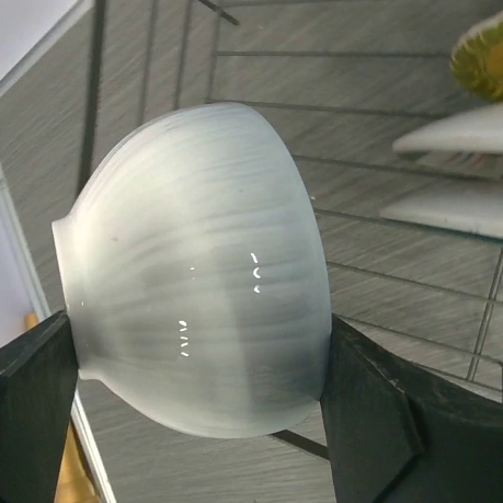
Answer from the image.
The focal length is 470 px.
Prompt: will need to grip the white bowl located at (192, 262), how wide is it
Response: Approximately 70mm

